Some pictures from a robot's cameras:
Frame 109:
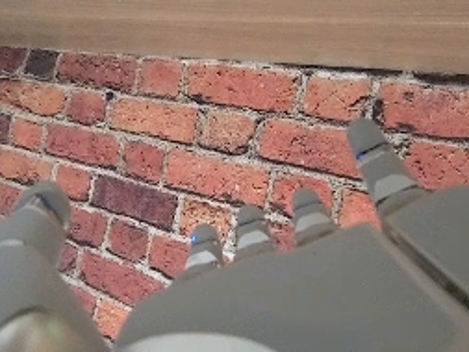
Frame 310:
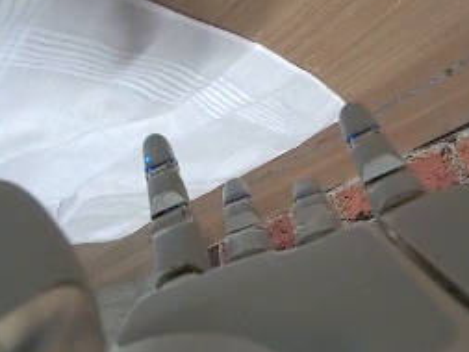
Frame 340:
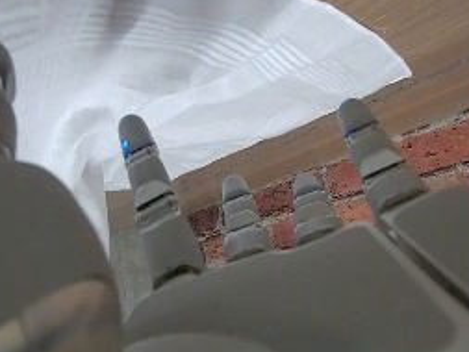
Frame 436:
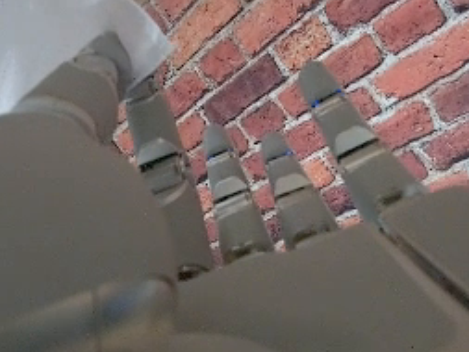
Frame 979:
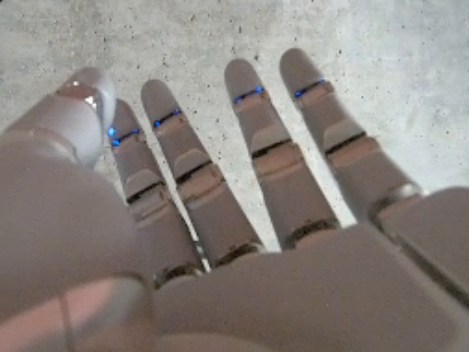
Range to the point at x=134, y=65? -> Around 678 mm.
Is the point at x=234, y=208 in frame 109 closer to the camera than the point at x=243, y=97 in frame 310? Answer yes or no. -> No.
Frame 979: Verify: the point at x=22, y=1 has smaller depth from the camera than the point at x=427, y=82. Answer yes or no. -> Yes.
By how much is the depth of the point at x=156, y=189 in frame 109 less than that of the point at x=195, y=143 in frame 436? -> 188 mm.
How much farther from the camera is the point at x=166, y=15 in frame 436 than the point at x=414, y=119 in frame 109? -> 195 mm.
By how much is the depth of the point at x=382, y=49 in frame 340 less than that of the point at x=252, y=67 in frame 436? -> 421 mm.
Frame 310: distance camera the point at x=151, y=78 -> Around 256 mm.
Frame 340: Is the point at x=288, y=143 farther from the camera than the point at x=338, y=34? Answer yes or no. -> Yes.
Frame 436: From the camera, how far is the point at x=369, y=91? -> Around 712 mm.
